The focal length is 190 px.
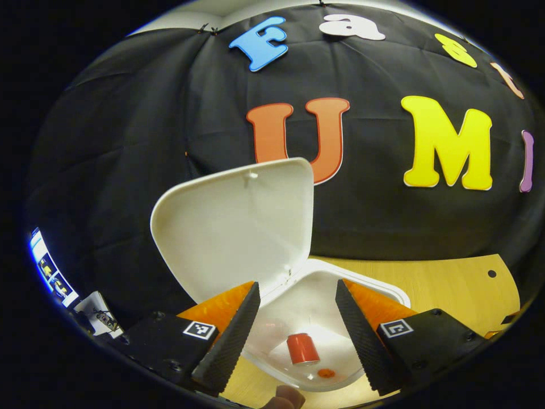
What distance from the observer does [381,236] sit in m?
0.453

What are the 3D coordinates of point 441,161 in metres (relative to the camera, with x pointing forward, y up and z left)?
(0.308, 0.138, -0.432)

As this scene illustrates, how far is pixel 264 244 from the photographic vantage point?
0.614ft

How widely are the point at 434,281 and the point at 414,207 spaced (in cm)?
29.9

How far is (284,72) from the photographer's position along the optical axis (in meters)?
0.402

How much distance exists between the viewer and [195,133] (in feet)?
1.892

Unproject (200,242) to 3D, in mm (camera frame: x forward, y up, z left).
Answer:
(137, -34, 59)

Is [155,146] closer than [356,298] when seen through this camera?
No

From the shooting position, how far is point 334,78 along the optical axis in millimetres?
357

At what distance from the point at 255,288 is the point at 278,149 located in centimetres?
43.8

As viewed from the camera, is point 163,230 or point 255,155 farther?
point 255,155

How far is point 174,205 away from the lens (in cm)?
11.3

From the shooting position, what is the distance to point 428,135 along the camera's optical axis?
30.3 centimetres

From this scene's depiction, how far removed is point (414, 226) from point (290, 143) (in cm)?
44.6

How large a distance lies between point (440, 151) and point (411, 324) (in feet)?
1.634

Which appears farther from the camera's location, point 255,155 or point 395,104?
point 255,155

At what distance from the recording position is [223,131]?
21.19 inches

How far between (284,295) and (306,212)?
13.1cm

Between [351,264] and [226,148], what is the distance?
0.607 m

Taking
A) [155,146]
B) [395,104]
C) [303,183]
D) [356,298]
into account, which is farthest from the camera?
[155,146]

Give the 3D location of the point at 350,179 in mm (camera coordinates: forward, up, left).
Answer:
(439, 77, -202)

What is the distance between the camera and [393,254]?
46.3 centimetres

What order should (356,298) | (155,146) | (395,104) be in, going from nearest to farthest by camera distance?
1. (356,298)
2. (395,104)
3. (155,146)
